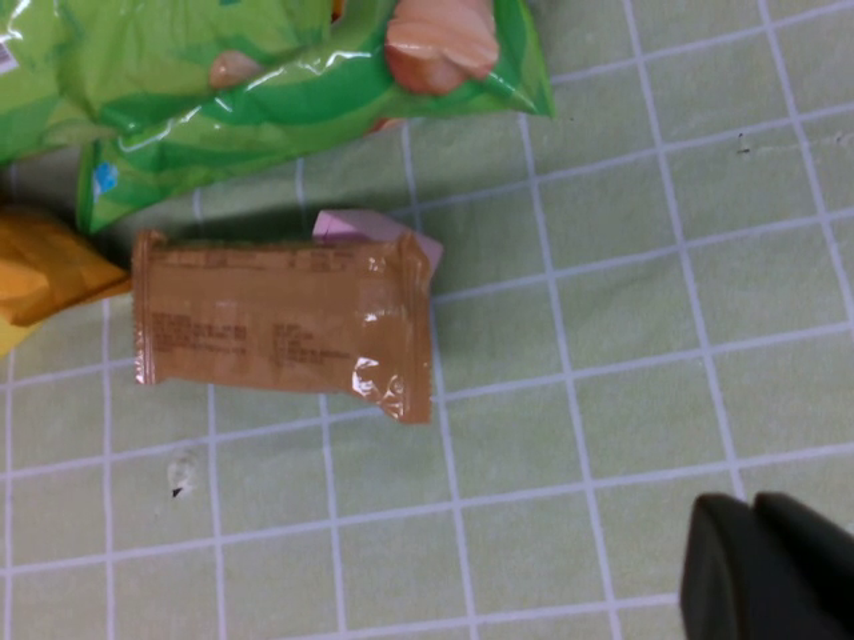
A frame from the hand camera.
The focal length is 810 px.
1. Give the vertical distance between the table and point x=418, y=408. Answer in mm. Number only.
39
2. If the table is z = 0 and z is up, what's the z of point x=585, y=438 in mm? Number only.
0
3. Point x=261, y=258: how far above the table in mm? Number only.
47
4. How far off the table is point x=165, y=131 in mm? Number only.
47
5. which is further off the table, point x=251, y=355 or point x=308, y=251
point x=308, y=251
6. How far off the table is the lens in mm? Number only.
293
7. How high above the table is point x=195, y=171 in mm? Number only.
21
